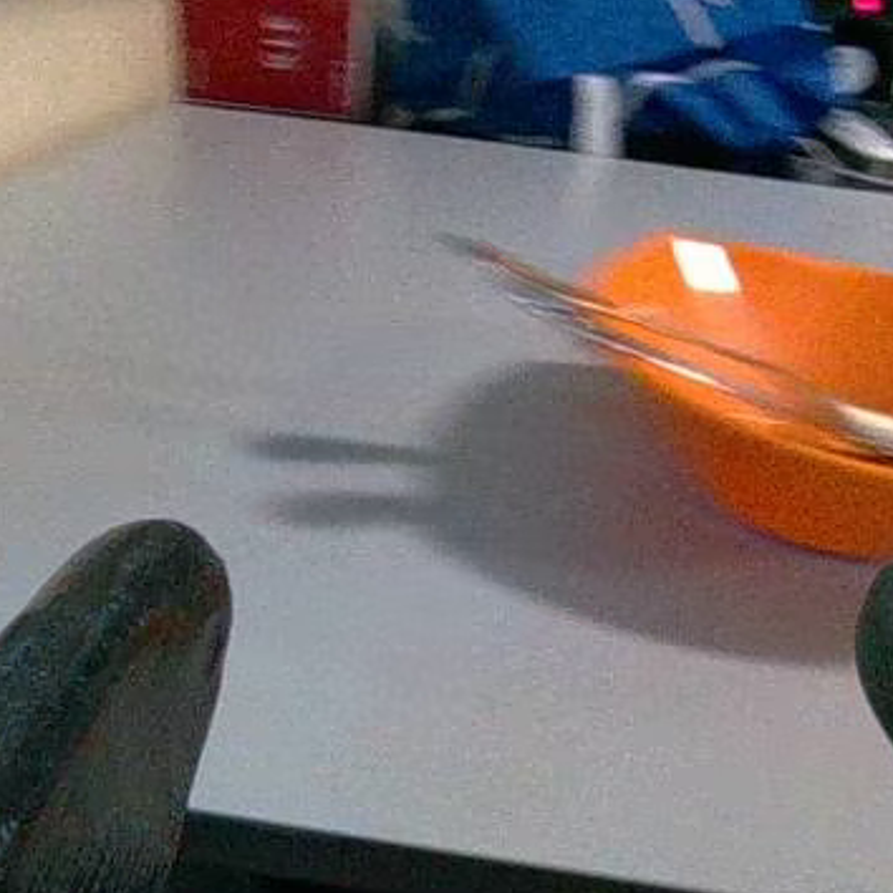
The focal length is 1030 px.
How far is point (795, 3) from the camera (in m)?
0.862
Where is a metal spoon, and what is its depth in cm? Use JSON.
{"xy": [884, 437], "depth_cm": 33.2}
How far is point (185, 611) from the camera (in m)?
0.089
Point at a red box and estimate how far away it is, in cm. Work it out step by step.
Pixel: (273, 39)
Edges: (183, 31), (366, 50)
Span in pixels = sqrt((366 - 183)^2 + (50 - 31)^2) = 184 px
Real span ≈ 14.9 cm
Depth = focal length * real span / span in pixels = 1030 * 14.9 / 184 = 83.4 cm
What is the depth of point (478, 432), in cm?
35.8
